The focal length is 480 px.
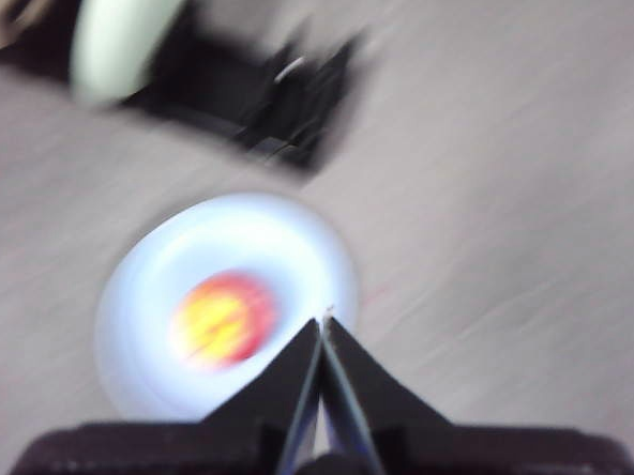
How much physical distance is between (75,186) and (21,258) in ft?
0.262

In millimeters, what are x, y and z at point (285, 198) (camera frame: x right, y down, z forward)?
(-31, -39, 475)

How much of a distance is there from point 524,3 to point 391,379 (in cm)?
61.5

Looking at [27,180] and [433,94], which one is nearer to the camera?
[27,180]

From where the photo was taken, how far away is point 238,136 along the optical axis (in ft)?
1.586

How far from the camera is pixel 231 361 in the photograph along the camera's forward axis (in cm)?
36.5

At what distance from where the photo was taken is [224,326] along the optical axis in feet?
1.210

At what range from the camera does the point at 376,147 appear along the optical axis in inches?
19.73

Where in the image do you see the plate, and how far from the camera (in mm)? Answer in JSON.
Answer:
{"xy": [135, 315], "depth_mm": 428}

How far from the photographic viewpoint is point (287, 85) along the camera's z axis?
0.499 meters

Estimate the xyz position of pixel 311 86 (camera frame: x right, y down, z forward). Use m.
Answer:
(-0.006, -0.156, 0.497)

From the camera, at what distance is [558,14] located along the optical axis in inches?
22.53

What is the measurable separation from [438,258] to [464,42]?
26.4cm

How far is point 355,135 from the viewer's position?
19.84 inches

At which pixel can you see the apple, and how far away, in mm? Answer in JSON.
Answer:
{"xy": [222, 319], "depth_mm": 370}

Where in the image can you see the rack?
[253,101]

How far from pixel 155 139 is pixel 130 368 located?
22.2 cm

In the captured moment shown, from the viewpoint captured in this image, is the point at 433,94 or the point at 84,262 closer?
the point at 84,262

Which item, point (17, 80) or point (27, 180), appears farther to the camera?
point (17, 80)

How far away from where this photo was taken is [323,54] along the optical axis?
534 millimetres
